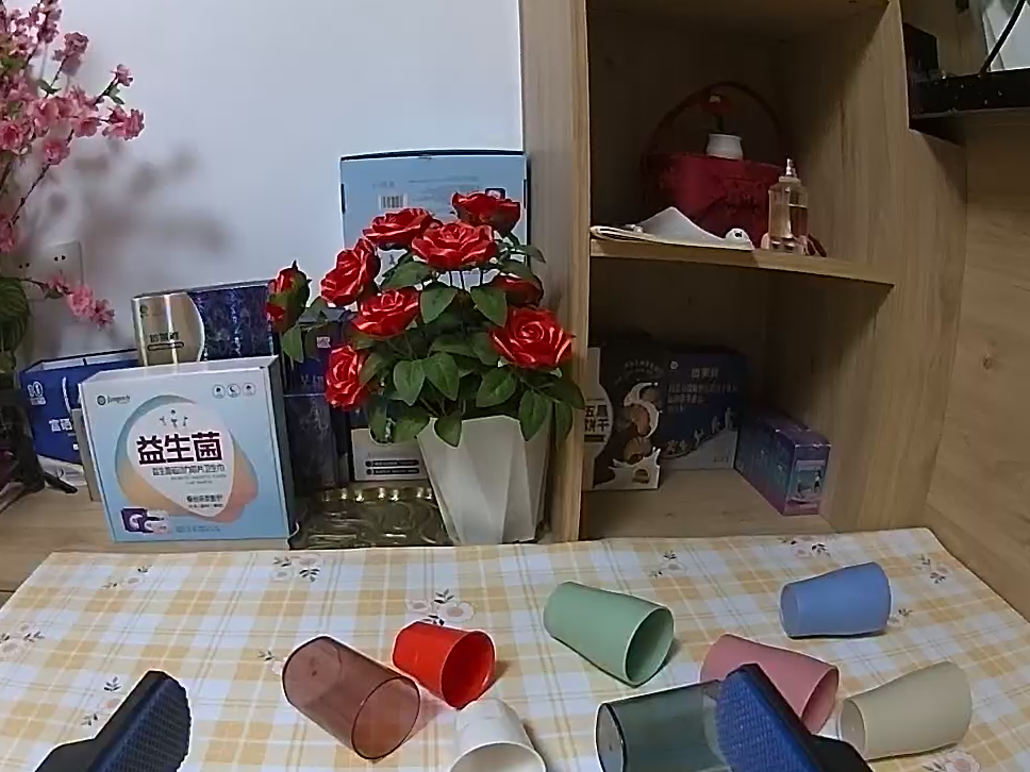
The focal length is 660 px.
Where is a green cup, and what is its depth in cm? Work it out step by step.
Pixel: (609, 630)
Opposite edges: (589, 662), (627, 594)
Apparent span = √((627 - 589)² + (662 - 594)²) = 78 px
Real span ≈ 6.7 cm
Depth = focal length × real span / apparent span = 660 × 6.7 / 78 = 56.7 cm
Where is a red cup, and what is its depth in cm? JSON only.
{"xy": [446, 658], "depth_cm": 49.4}
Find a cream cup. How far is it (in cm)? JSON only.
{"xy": [907, 709], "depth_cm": 38.8}
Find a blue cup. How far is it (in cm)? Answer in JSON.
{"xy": [837, 600], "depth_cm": 54.4}
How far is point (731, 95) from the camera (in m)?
0.82
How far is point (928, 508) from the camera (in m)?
0.76
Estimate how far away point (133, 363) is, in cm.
94.2
